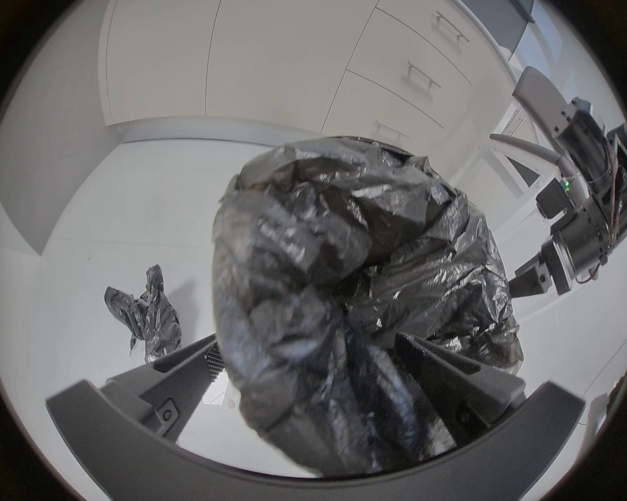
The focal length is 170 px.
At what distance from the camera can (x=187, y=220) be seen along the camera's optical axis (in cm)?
30.7

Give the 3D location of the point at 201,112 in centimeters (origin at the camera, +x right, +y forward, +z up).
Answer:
(-34.3, 36.4, 42.6)

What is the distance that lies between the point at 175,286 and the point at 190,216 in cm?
15.9

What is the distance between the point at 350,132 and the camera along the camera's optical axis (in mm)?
503

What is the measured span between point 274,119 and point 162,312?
0.569 m

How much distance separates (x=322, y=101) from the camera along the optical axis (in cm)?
40.7

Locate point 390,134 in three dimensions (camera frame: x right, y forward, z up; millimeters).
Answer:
(281, 508, 428)

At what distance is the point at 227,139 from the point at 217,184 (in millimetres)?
273

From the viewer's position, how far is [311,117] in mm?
450

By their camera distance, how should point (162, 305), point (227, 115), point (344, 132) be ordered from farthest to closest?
point (344, 132)
point (227, 115)
point (162, 305)

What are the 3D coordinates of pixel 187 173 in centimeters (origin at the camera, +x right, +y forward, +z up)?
(-34.7, 37.5, 21.6)

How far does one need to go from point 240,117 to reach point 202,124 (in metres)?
0.153

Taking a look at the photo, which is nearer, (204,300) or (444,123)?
(204,300)

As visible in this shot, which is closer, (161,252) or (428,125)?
(161,252)

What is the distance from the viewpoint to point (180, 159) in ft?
1.296

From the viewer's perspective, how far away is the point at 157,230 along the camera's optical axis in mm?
271

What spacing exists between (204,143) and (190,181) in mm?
235

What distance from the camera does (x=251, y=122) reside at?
44.7 cm

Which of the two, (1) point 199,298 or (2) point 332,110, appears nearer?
(1) point 199,298

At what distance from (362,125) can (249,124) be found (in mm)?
379

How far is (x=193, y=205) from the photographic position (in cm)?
33.0

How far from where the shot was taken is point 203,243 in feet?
0.969

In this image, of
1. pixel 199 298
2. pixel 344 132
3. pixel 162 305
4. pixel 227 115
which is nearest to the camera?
pixel 162 305
